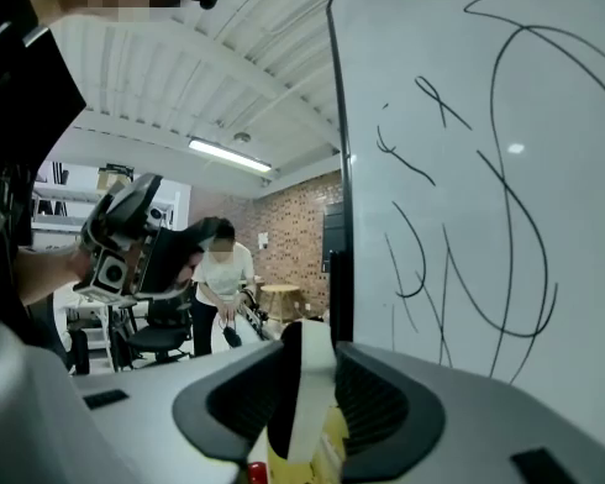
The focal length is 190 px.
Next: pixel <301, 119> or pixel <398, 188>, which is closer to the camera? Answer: It looks like pixel <398, 188> is nearer.
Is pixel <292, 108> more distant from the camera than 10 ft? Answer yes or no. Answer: no
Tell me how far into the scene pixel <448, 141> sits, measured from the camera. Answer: Its depth is about 0.3 ft.
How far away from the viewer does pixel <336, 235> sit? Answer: Approximately 5.7 ft.
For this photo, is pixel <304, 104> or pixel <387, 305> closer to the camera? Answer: That's pixel <387, 305>.
